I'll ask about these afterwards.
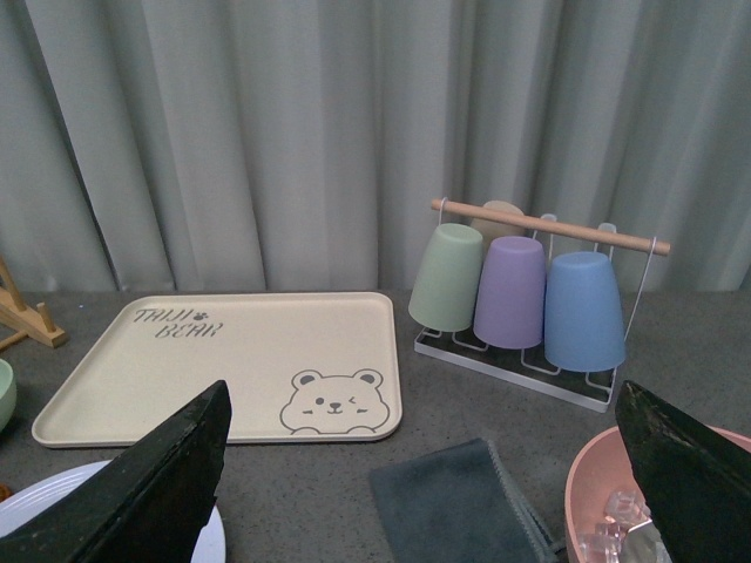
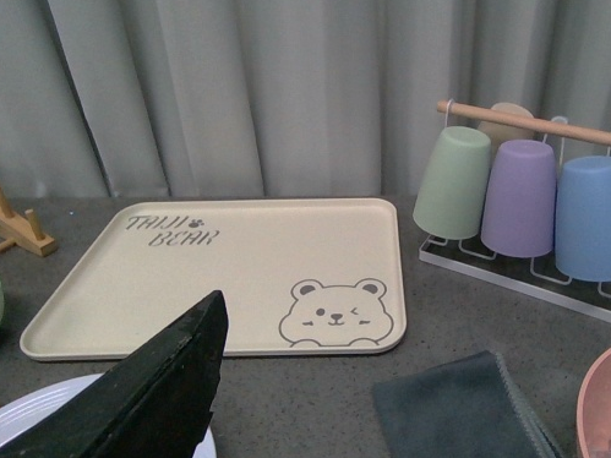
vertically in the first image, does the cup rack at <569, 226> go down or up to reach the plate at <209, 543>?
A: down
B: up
A: down

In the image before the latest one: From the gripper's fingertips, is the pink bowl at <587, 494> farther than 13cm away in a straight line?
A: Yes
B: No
A: Yes

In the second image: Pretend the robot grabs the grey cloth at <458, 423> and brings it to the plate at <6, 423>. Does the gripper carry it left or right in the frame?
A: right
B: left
B: left

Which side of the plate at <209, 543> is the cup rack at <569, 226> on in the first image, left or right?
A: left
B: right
B: right

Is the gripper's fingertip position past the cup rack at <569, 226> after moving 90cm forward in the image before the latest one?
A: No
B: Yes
B: Yes

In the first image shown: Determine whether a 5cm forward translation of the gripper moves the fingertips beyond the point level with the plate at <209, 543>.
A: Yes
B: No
B: No

